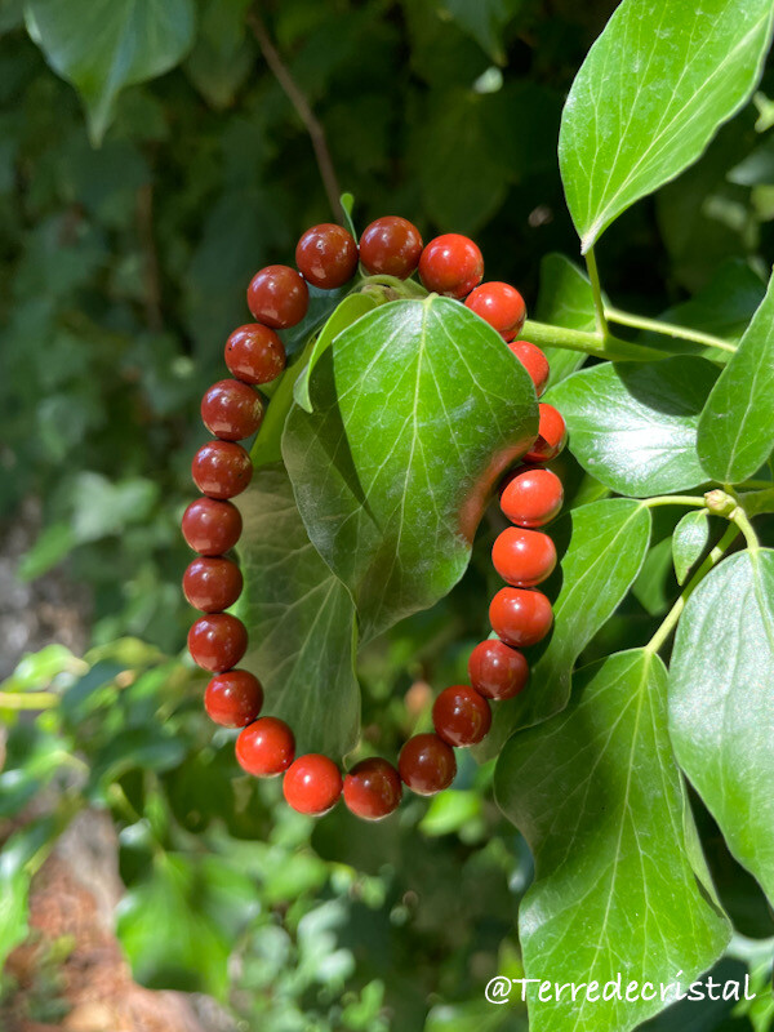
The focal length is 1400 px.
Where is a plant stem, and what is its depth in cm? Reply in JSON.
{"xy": [588, 343], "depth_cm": 19.1}
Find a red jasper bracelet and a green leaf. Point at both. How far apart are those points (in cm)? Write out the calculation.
Red jasper bracelet: pixel (234, 475), depth ≈ 18.7 cm
Green leaf: pixel (406, 450), depth ≈ 16.6 cm
Offset in the image plane ≈ 2.3 cm
Depth offset = 18.7 - 16.6 = 2.1 cm
Distance = √(offset in the image plane² + depth offset²) = √(2.3² + 2.1²) = 3.1 cm
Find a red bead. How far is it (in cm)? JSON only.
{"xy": [312, 784], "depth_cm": 18.4}
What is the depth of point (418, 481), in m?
0.17
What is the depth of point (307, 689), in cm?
19.6
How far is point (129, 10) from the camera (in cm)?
23.9
